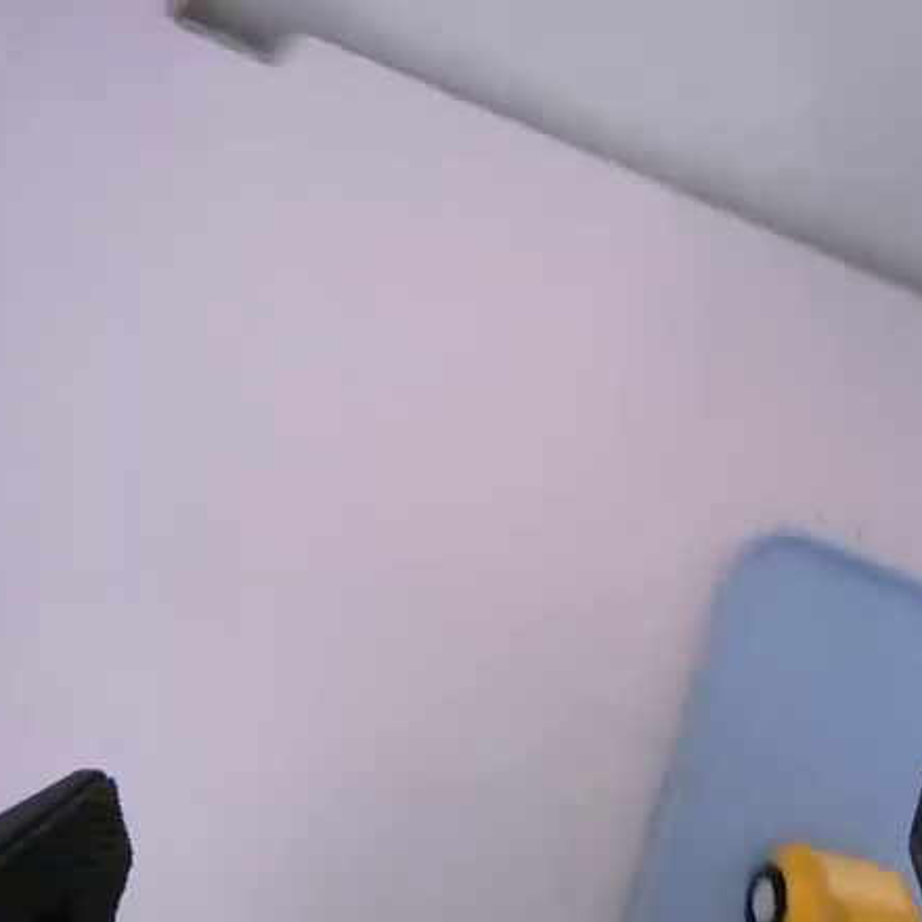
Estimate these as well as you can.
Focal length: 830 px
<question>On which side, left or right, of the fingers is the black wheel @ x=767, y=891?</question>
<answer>I'd say right.</answer>
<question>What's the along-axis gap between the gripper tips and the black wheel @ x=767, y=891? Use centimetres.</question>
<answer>That'd be 15.7 centimetres.</answer>
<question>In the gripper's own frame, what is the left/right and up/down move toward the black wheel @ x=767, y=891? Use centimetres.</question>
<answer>Move the gripper 10.0 centimetres right and 20.5 centimetres down.</answer>
